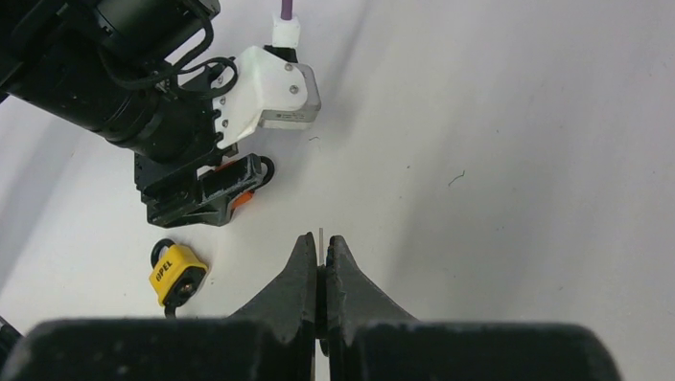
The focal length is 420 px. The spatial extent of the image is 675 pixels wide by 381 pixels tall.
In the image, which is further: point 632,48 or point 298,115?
point 632,48

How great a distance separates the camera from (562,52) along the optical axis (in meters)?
0.332

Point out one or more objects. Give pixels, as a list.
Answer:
- thin metal key (320, 235)

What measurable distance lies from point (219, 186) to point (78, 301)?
0.850 feet

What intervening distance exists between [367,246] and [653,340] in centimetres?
19.3

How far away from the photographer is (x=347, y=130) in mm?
378

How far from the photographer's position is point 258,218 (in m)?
0.382

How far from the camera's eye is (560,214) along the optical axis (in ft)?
0.966

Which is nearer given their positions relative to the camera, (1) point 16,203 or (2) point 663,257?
(2) point 663,257

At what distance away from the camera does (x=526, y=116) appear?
1.067ft

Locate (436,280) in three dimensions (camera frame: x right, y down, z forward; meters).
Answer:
(0.074, 0.067, 0.309)

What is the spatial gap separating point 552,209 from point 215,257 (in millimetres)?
286

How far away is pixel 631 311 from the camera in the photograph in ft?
0.861

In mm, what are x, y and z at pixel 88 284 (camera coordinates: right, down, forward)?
(-265, 100, 430)

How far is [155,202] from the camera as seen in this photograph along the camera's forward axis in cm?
31.1

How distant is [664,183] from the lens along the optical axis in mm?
278

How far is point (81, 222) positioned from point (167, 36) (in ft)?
1.112

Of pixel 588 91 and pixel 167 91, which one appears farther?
pixel 588 91
